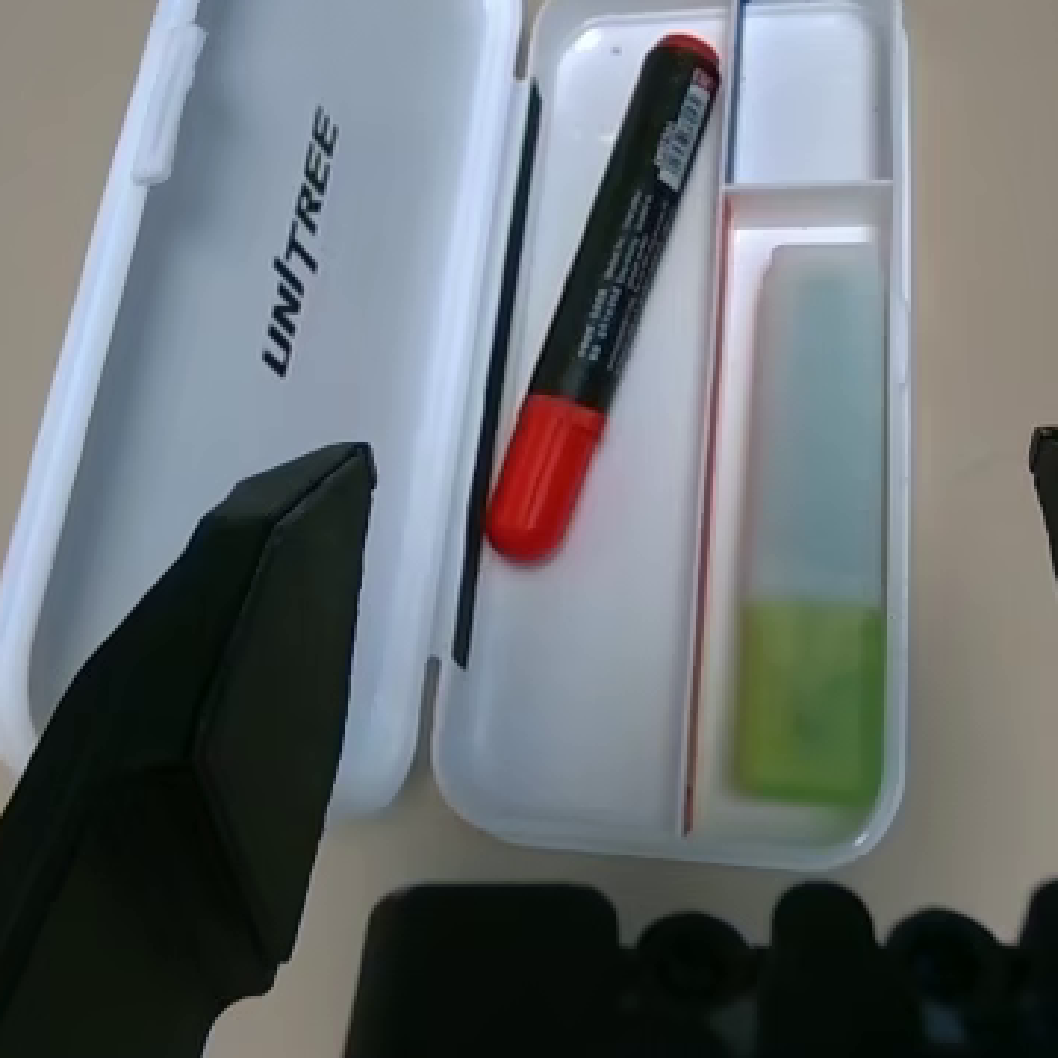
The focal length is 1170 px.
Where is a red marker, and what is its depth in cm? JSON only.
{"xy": [602, 299], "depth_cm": 24.4}
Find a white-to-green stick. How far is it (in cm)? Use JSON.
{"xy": [811, 520], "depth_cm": 22.7}
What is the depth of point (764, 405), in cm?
24.0
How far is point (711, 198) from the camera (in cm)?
26.2
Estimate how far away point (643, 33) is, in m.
0.28
